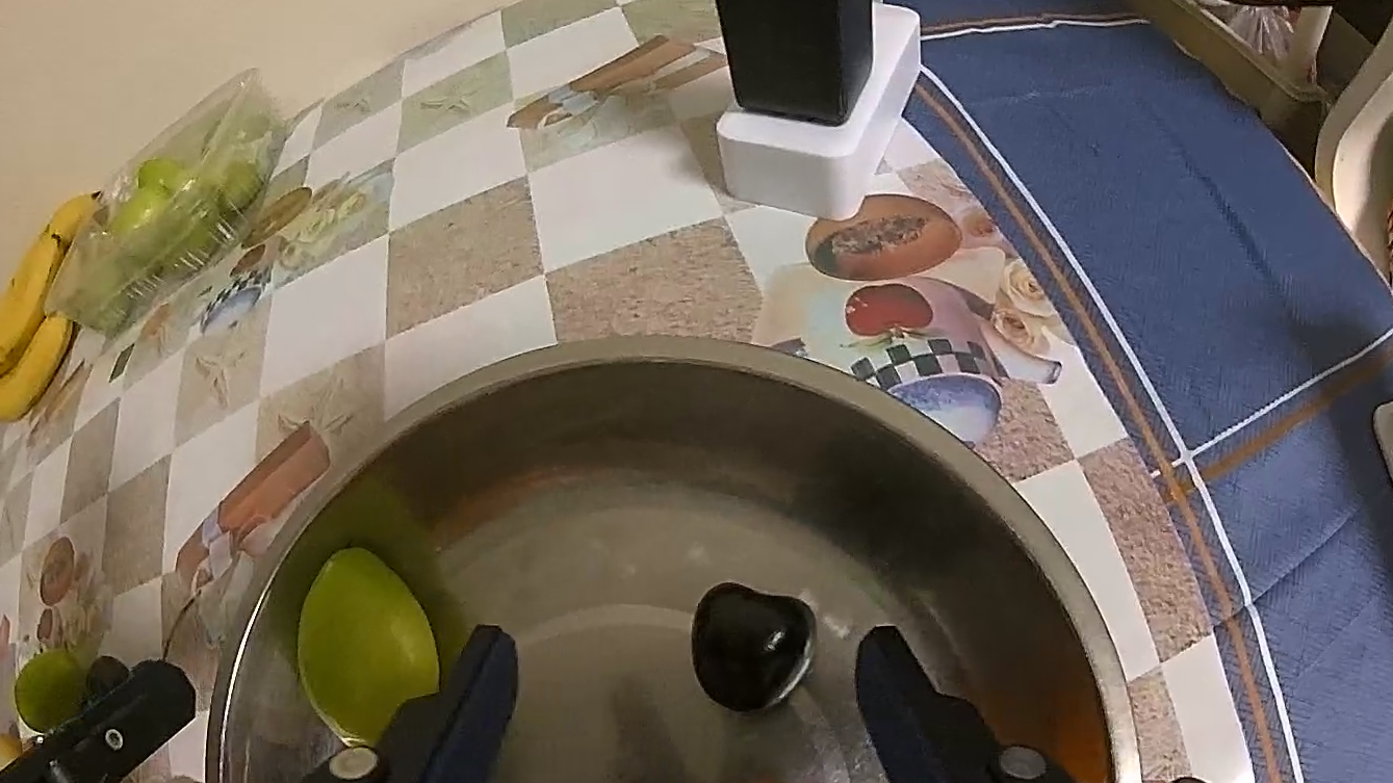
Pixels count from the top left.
### Would the test x < width / 2 evaluate to true for the green fruit located at (363, 629)?
yes

### If the dark fruit located at (750, 643) started tipping sideways toward the green fruit located at (363, 629), which side of the dark fruit located at (750, 643), right or left as the camera sees it, would need a brace?
left

